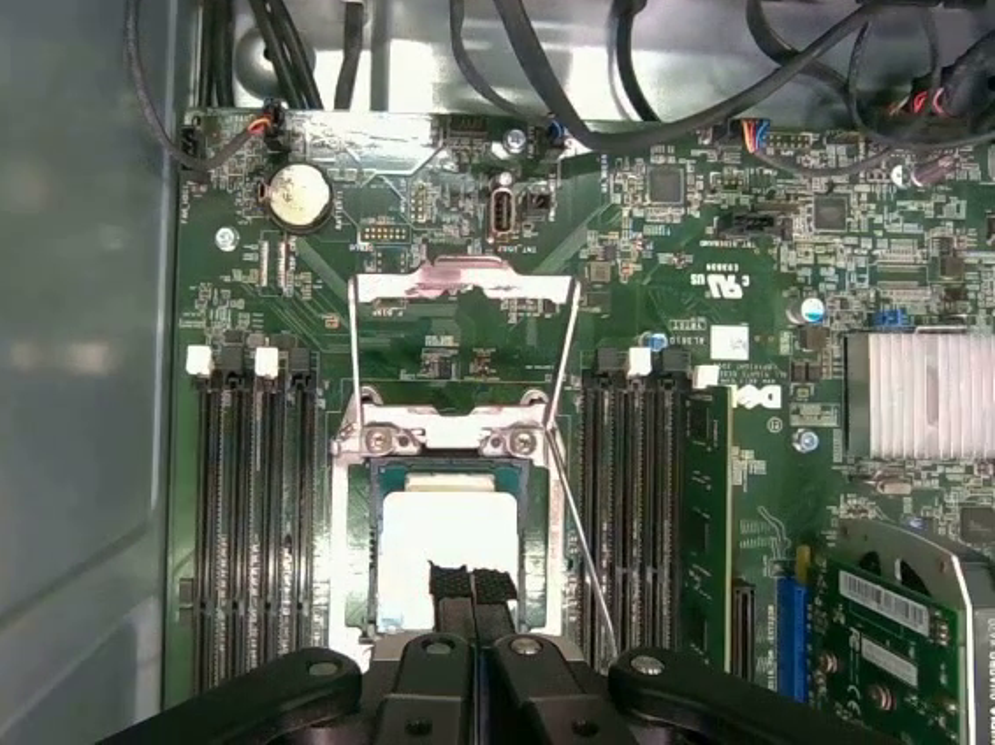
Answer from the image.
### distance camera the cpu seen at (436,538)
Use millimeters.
221 mm

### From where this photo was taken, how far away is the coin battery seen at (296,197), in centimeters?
22.7 cm

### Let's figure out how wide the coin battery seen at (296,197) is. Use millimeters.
23 mm

